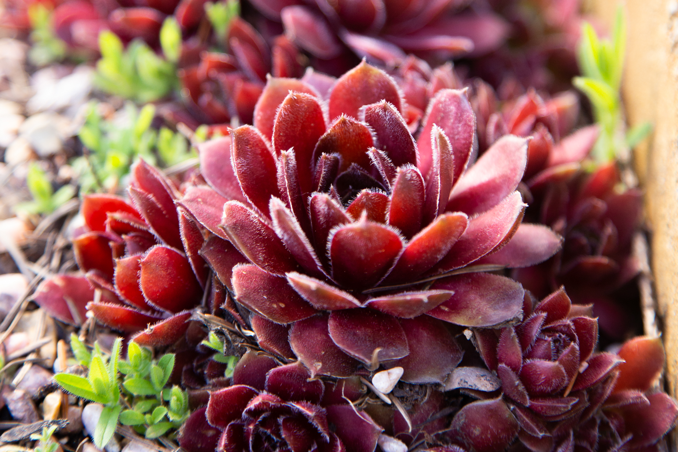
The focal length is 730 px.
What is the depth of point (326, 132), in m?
0.17
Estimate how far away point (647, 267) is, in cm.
21.1
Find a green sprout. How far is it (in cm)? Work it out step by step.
Location: (606, 89)
Opposite edges: (588, 24), (614, 158)
Apparent size = sqrt((614 - 588)**2 + (158 - 24)**2) = 136 px
Actual size ~ 4.3 cm
Distance = focal length * actual size / apparent size = 730 * 4.3 / 136 = 23.1 cm
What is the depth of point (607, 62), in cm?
22.5
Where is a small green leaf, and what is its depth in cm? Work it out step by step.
Location: (106, 425)
Opposite edges: (98, 447), (116, 405)
Apparent size = sqrt((116 - 98)**2 + (447 - 405)**2) = 46 px
Actual size ~ 1.0 cm
Distance = focal length * actual size / apparent size = 730 * 1.0 / 46 = 15.9 cm
